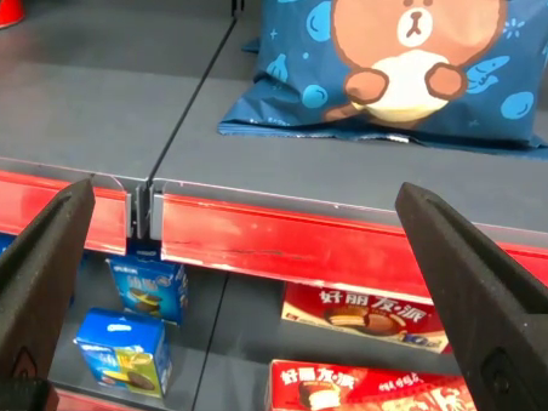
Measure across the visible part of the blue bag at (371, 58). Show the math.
True size ≈ 17.2 cm
Edge pixels: (259, 50), (542, 72)
Size in the image = √((542 − 259)² + (72 − 50)²) = 284 px
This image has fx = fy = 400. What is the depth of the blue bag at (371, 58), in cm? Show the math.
Depth = focal length × true size ÷ size in the image = 400 × 17.2 ÷ 284 = 24.2 cm
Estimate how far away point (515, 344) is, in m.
0.073
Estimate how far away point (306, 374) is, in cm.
47.9
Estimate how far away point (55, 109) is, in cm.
30.2
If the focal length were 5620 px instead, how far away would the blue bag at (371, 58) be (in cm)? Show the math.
Depth = focal length × true size ÷ size in the image = 5620 × 17.2 ÷ 284 = 340.4 cm
